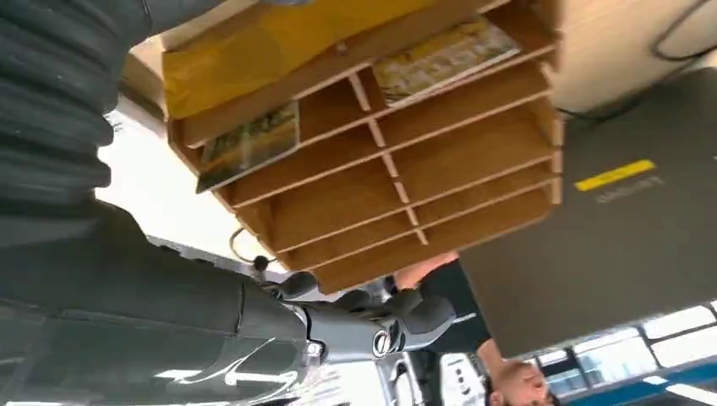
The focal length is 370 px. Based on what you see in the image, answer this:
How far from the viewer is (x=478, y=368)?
200.6 centimetres

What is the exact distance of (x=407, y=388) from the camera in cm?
193.7

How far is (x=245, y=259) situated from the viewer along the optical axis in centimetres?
60.8

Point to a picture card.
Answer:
(249,145)
